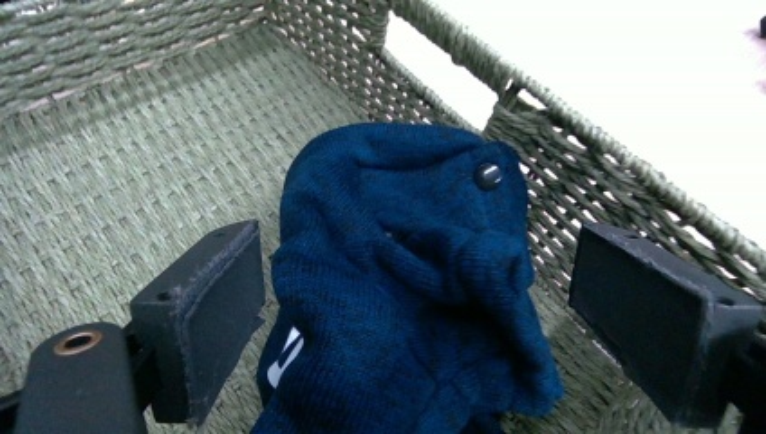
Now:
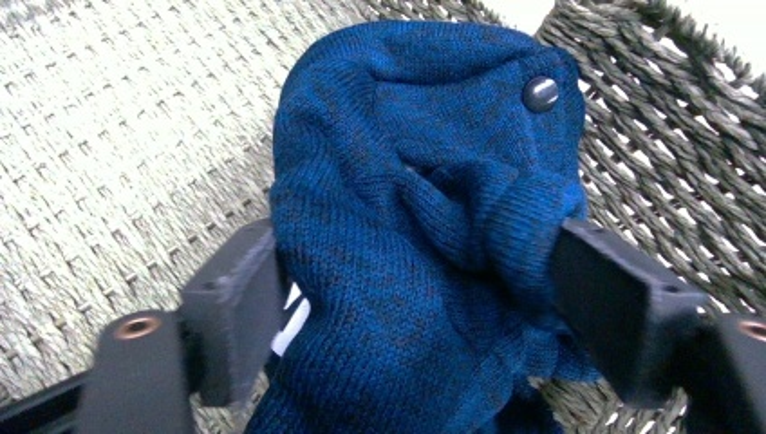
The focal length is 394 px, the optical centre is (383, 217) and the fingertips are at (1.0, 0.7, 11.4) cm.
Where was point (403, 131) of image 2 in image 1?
[382, 205]
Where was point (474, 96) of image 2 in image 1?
[436, 179]
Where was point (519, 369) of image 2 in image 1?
[477, 401]
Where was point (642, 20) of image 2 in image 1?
[552, 123]
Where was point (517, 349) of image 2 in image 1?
[474, 382]
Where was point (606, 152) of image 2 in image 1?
[551, 221]
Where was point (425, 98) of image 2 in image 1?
[399, 180]
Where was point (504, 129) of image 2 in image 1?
[461, 203]
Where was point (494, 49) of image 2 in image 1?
[449, 144]
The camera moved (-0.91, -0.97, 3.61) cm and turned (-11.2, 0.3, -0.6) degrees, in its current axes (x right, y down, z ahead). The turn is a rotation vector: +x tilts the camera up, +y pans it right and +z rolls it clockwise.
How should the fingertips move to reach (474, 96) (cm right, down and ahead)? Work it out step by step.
Match in image 1: (436, 179)
Lens distortion: small
Without the rotation = (436, 179) rotated by (11.2, -0.3, 0.6) degrees = (437, 99)
Parallax in x = 437 - 474 = -37 px
Pixels from centre = 437 - 383 = 54 px
Depth = (focal length × move right - pixels from centre × move ahead) / parallax = (394 × (-0.91) - 54 × 3.61) / (-37) = (-358.54 - 194.94) / (-37) = -553.48 / (-37) = 15.0 cm
Right of the camera = (x - centre x) × depth / focal length = (474 - 383) × 15.0 / 394 = 3.5 cm
Down from the camera = (y - centre y) × depth / focal length = (96 - 217) × 15.0 / 394 = -4.6 cm
Offset = (right, down, depth) - fingertips = (3.5, -4.6, 15.0) - (1.0, 0.7, 11.4) = (2.5, -5.3, 3.6) cm
Between the fingers? no
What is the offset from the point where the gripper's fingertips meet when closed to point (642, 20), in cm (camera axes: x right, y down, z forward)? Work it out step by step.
Match in image 1: (552, 123)
Lens distortion: small
Without the rotation = (552, 123) rotated by (11.2, -0.3, 0.6) degrees = (563, 39)
Parallax in x = 563 - 642 = -79 px
Pixels from centre = 563 - 383 = 180 px
Depth = (focal length × move right - pixels from centre × move ahead) / parallax = (394 × (-0.91) - 180 × 3.61) / (-79) = (-358.54 - 649.8) / (-79) = -1008.34 / (-79) = 12.8 cm
Right of the camera = (x - centre x) × depth / focal length = (642 - 383) × 12.8 / 394 = 8.4 cm
Down from the camera = (y - centre y) × depth / focal length = (20 - 217) × 12.8 / 394 = -6.4 cm
Offset = (right, down, depth) - fingertips = (8.4, -6.4, 12.8) - (1.0, 0.7, 11.4) = (7.4, -7.1, 1.4) cm
Between the fingers? no
